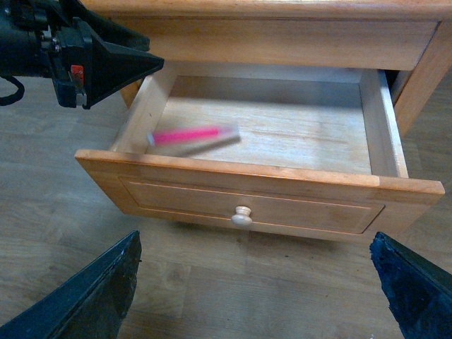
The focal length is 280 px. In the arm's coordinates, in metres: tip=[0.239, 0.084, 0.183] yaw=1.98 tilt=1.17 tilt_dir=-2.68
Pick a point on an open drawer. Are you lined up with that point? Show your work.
Open drawer: pixel (255, 205)
Where the gripper would land if lowered vertically: below the picture
Gap right in the picture ≈ 0.006 m
Gap up in the picture ≈ 0.120 m
Picture right, in the arm's axes = (cos(yaw), sin(yaw)) = (cos(1.98), sin(1.98)) = (-0.398, 0.917)
Picture up, in the arm's axes = (-sin(yaw), cos(yaw)) = (-0.917, -0.398)
Move = gap right × picture right + gap up × picture up = 0.006 × (-0.398, 0.917) + 0.120 × (-0.917, -0.398) = (-0.112, -0.042) m
Target = tip + move = (0.239, 0.084) + (-0.112, -0.042) = (0.127, 0.042) m
Distance to move = √((-0.112)² + (-0.042)²) = 0.120 m
Lined up (within 0.02 m)? 0.120 ≥ 0.02, so no
